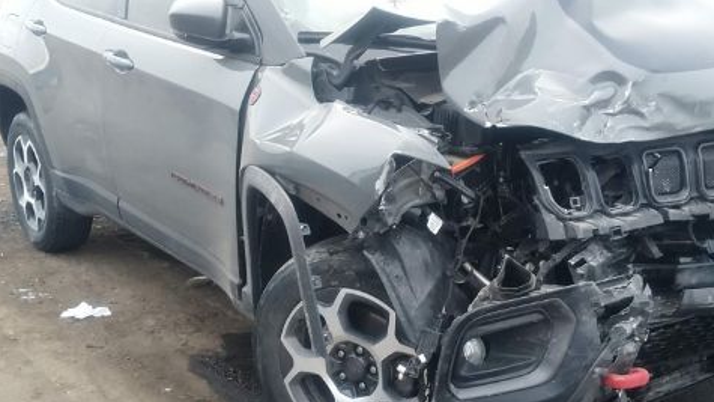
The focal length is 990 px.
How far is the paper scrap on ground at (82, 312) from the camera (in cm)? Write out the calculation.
Opposite edges: (60, 313), (112, 313)
Real size ~ 26.2 cm
Apparent size = 112 - 60 = 52 px
Distance = focal length * real size / apparent size = 990 * 26.2 / 52 = 498.8 cm
